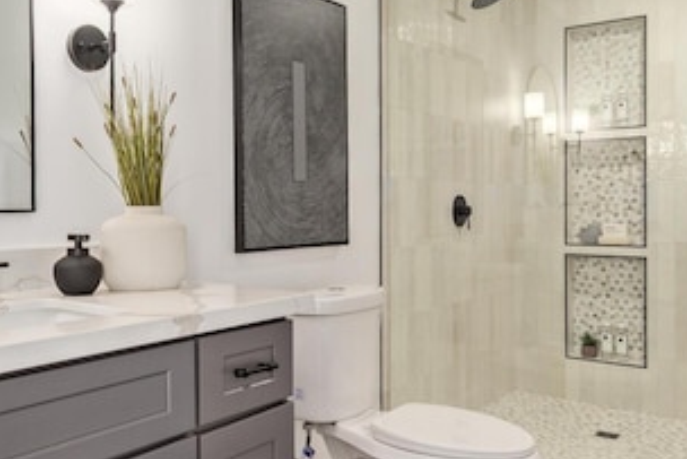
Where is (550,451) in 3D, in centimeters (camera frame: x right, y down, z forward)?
(88, 96, 326)

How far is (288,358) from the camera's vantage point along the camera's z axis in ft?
5.32

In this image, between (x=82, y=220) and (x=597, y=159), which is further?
(x=597, y=159)

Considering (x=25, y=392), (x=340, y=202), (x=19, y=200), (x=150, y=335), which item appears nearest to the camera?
(x=25, y=392)

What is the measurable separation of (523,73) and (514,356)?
1.51 meters

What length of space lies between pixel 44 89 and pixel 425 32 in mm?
2010

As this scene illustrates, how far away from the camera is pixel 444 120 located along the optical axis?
11.1 ft

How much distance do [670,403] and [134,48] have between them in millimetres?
3191

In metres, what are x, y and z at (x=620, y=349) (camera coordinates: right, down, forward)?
(1.41, 0.62, 3.91)

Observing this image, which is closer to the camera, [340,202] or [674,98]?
[340,202]

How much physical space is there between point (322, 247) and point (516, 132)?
1.62 m

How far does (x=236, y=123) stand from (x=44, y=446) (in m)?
1.41

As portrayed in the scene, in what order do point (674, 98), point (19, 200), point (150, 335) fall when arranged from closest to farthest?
point (150, 335), point (19, 200), point (674, 98)

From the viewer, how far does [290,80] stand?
2.48 m

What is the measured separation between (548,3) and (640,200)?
1.13 m

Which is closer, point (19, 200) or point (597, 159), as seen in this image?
point (19, 200)

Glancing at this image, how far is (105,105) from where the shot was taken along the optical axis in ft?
6.01

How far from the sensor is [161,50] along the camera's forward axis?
202cm

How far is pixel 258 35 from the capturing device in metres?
2.34

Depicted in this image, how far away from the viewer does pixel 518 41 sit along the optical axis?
3.81 meters

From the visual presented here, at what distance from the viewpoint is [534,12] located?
12.6ft

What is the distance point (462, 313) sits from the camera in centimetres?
356

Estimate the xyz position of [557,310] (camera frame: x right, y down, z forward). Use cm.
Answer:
(113, 44, 402)
